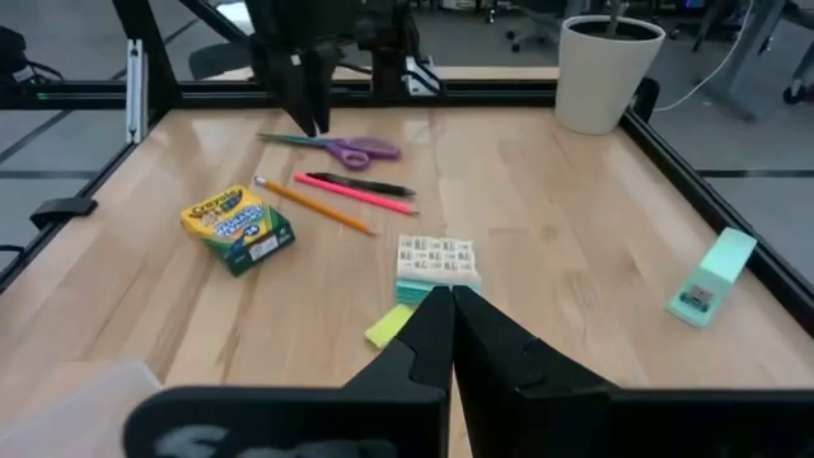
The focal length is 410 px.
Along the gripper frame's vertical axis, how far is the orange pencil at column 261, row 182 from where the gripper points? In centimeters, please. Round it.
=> Down: 7 cm.
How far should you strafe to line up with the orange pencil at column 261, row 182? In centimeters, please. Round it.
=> Left: 19 cm.
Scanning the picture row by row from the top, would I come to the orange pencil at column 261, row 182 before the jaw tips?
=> Yes.
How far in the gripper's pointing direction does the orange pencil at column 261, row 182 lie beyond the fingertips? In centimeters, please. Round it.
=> 40 cm.
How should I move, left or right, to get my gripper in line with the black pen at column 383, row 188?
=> Left.
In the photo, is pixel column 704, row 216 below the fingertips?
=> No.
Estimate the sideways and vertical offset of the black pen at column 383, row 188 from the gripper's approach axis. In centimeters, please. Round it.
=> Left: 4 cm, down: 7 cm.
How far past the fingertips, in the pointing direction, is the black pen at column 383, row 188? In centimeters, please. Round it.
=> 38 cm.
